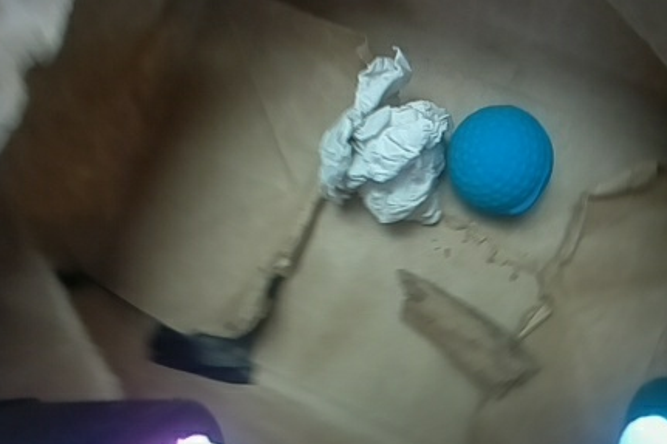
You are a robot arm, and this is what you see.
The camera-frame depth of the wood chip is 20 centimeters.
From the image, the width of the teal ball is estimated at 4 centimeters.
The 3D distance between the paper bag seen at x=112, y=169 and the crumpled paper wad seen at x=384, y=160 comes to 14 centimeters.
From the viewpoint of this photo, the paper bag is 23 centimeters away.
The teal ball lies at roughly 18 centimeters from the camera.
